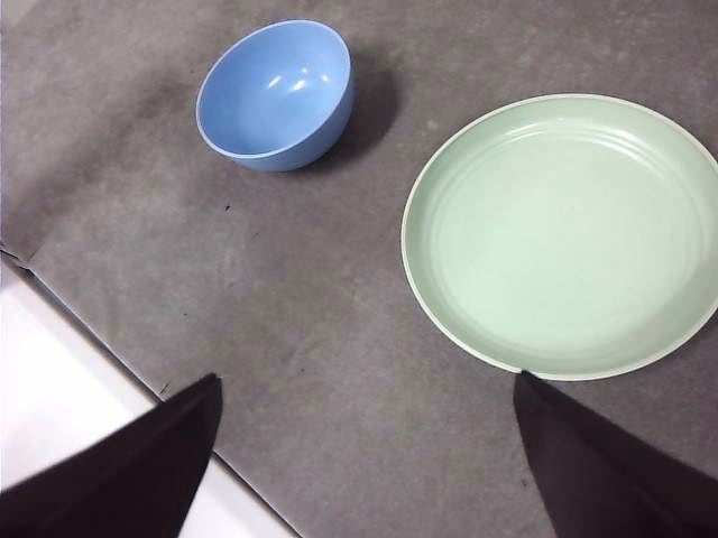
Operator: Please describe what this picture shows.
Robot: A bowl and a round plate rest on a flat surface, with two dark gripper fingers visible at the lower edge of the picture.
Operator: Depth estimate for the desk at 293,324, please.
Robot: Roughly 38.1 centimeters
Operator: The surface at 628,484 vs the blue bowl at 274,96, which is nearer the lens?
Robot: The surface at 628,484
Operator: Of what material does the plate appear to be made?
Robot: Apparently smooth plastic.
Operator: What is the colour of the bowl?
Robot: The bowl is blue.
